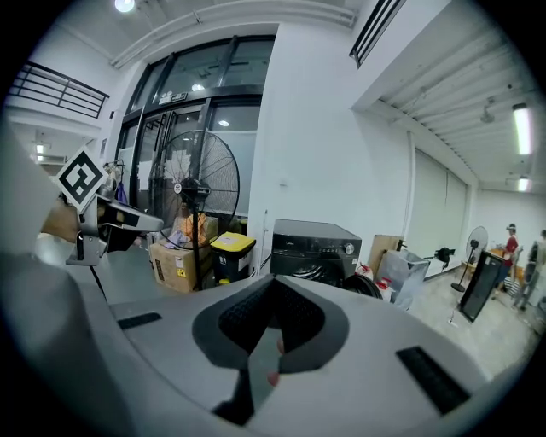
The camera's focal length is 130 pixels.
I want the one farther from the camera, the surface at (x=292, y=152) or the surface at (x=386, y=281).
the surface at (x=292, y=152)
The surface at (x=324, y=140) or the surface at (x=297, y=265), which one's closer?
the surface at (x=297, y=265)
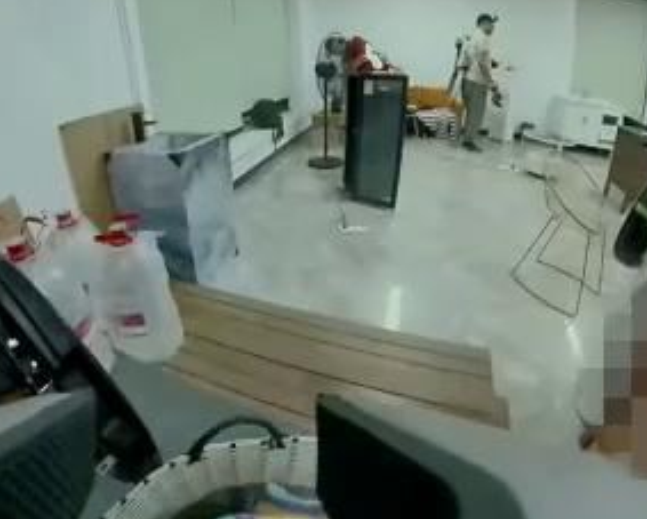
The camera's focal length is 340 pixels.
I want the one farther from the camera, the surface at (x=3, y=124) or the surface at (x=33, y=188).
the surface at (x=33, y=188)
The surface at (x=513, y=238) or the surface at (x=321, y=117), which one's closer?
the surface at (x=513, y=238)
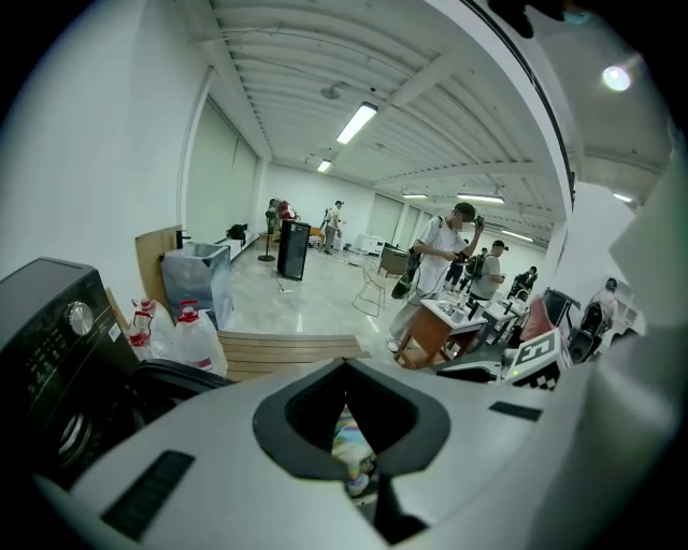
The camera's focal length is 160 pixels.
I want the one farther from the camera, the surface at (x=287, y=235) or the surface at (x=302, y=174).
the surface at (x=302, y=174)
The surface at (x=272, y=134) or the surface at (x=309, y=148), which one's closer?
the surface at (x=272, y=134)
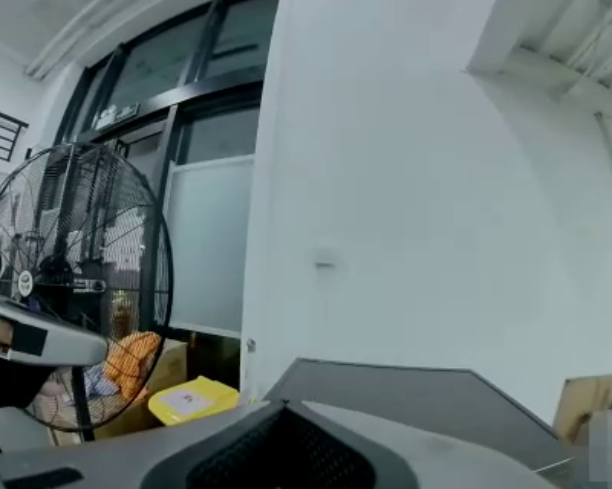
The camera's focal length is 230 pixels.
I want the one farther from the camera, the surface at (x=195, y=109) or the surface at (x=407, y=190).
the surface at (x=195, y=109)
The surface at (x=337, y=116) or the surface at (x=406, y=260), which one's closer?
the surface at (x=406, y=260)
